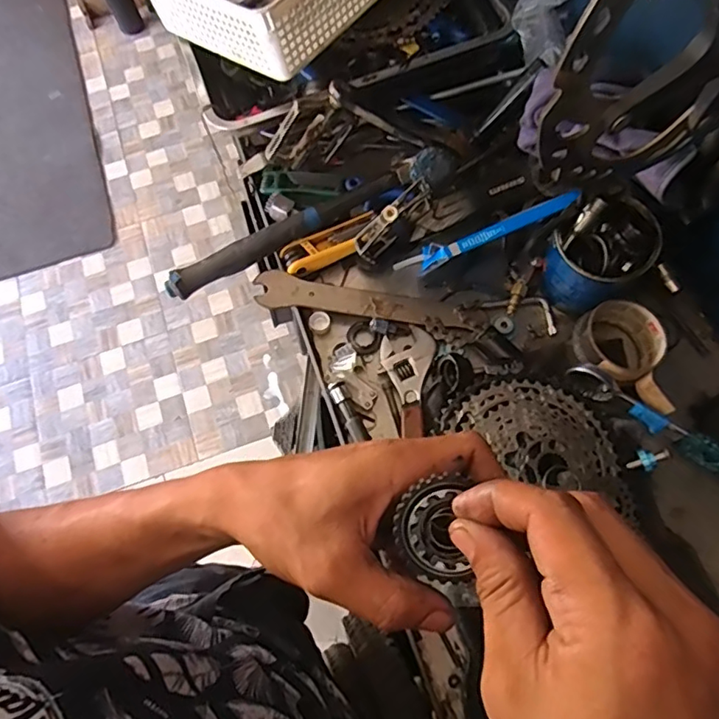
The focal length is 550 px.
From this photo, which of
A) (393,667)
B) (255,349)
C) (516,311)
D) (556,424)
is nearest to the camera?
(556,424)

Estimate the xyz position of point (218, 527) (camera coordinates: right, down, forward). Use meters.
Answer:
(-0.070, 0.083, 0.272)

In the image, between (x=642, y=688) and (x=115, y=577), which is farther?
(x=115, y=577)

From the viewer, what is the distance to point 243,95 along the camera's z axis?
27.85 inches

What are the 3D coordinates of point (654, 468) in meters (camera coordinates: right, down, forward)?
(0.296, 0.110, 0.552)

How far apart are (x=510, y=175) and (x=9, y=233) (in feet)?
5.41

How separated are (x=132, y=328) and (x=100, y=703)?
1.43 metres

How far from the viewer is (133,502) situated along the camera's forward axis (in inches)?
12.01

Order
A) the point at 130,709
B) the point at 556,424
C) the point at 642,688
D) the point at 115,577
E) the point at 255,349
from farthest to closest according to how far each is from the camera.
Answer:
the point at 255,349
the point at 556,424
the point at 115,577
the point at 130,709
the point at 642,688

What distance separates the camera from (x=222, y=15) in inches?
22.32

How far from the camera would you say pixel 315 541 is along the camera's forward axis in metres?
0.25

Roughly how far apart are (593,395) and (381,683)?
19.66 inches

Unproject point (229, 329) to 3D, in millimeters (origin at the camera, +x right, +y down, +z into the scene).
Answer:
(-369, -85, 1564)

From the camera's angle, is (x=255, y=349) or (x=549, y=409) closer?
(x=549, y=409)

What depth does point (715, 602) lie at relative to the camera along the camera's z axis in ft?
1.68

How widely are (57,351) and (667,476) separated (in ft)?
5.08

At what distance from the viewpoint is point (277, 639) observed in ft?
1.66

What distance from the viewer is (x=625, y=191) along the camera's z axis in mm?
555

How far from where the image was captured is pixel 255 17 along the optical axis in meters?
0.53

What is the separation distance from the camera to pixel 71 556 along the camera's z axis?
12.33 inches

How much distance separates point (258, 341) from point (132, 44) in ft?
4.05

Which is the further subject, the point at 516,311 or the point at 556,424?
the point at 516,311

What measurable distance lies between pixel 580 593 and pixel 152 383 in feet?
4.92
